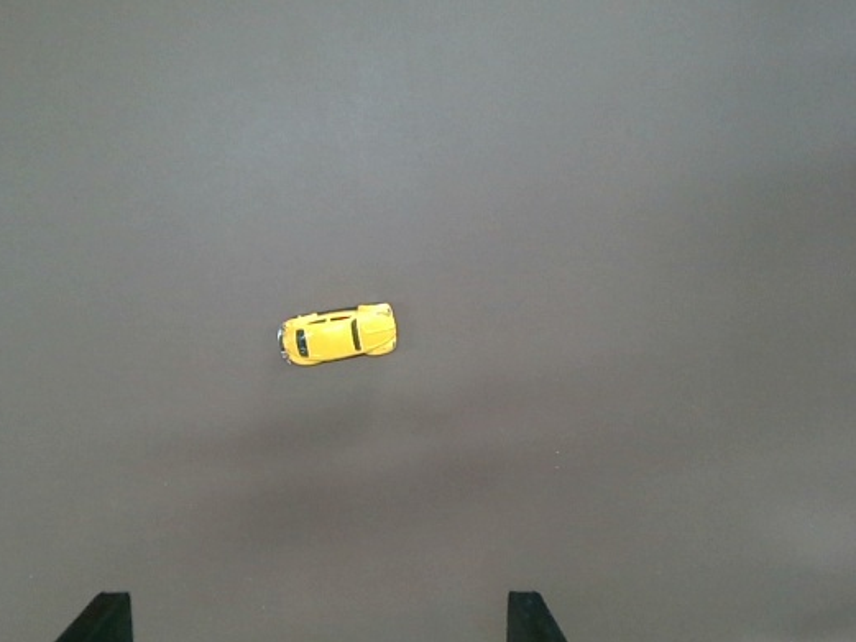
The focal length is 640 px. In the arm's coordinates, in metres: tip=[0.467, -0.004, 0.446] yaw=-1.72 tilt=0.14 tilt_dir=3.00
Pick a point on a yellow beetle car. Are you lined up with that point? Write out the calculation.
Yellow beetle car: at (321, 337)
Going straight down, the gripper lands at: (349, 326)
Error right in the image ≈ -0.026 m
Error up in the image ≈ -0.009 m
Image right, in the arm's axes = (cos(yaw), sin(yaw)) = (cos(-1.72), sin(-1.72)) = (-0.149, -0.989)
Image up, in the arm's axes = (-sin(yaw), cos(yaw)) = (0.989, -0.149)
Move = error right * image right + error up * image up = -0.026 * (-0.149, -0.989) + (-0.009) * (0.989, -0.149) = (-0.005, 0.027) m
Target = tip + move = (0.467, -0.004) + (-0.005, 0.027) = (0.462, 0.023) m
Distance to move = sqrt((-0.005)^2 + 0.027^2) = 0.027 m
Lined up (within 0.02 m)? 0.027 >= 0.02, so no
